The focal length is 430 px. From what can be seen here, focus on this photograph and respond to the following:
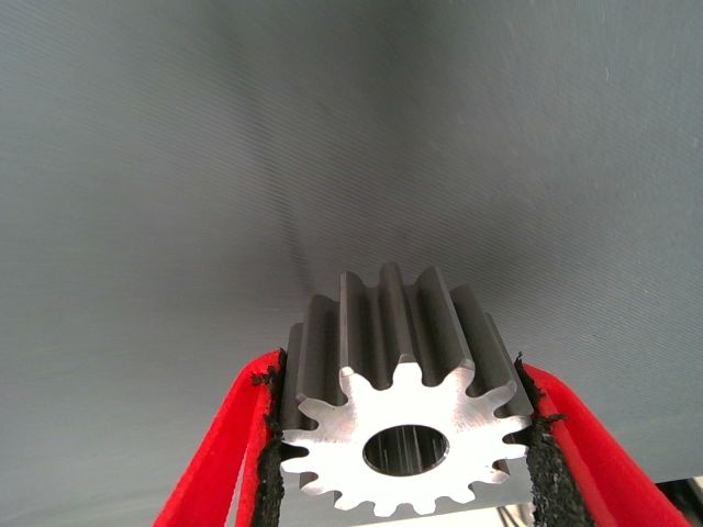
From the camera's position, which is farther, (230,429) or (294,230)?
(294,230)

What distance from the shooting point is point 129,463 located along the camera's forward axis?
191 mm

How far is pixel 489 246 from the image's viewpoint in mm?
137

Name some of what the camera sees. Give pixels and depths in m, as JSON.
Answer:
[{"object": "larger gear", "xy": [398, 412], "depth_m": 0.075}]

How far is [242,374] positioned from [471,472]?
49 mm

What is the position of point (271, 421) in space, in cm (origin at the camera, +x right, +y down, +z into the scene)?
(-1.5, 2.7, 7.5)

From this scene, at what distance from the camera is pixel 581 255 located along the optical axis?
0.142 metres

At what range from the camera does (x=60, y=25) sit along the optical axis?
0.308 feet

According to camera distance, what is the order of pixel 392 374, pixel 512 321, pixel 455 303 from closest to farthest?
pixel 392 374 < pixel 455 303 < pixel 512 321

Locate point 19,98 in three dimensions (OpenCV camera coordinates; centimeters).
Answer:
(-8.1, -4.1, 10.2)

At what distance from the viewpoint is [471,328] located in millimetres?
84

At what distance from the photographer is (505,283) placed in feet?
0.481

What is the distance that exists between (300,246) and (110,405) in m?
0.107

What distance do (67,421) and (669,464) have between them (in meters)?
0.290

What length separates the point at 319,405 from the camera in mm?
73

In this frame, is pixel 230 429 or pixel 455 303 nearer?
pixel 230 429

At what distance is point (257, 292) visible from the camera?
14.1cm

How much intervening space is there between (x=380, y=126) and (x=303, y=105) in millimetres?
20
